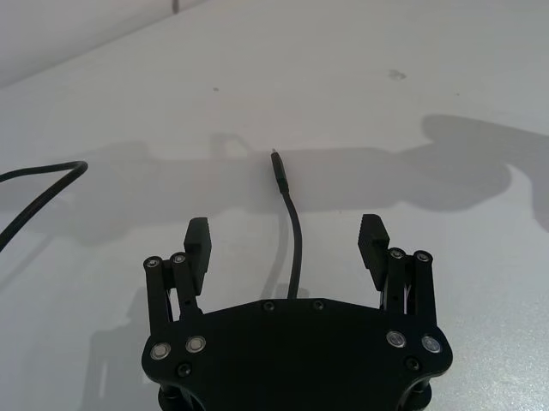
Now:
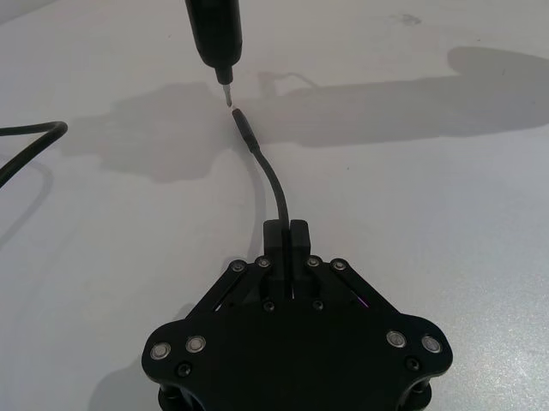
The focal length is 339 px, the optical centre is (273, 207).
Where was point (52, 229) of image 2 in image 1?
[76, 267]
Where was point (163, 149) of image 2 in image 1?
[178, 194]
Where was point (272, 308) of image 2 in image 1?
on the gripper
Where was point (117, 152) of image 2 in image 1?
[136, 197]
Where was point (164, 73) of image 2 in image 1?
[179, 124]
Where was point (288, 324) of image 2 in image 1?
on the gripper
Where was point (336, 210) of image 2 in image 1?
[335, 254]
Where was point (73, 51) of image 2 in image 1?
[98, 103]
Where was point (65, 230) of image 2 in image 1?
[87, 269]
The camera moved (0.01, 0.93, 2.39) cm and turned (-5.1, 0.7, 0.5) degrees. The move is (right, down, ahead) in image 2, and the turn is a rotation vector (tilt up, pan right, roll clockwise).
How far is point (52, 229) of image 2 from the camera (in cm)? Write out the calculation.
Same point in image 1: (76, 267)
Lens distortion: small
Corrected for the turn = (76, 267) rotated by (5.1, -0.7, -0.5) degrees = (73, 238)
Disparity in x = 73 − 52 = 21 px
Pixels from centre = 73 − 273 = -200 px
Depth = (focal length × move right − pixels from centre × move ahead) / disparity = (339 × 0.01 − (-200) × 2.39) / 21 = (3.39 − (-478)) / 21 = 481.39 / 21 = 22.9 cm
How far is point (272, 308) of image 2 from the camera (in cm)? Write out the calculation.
Same point in image 1: it moves with the camera, so can't triangulate
Depth by eye ≈ 11.6 cm
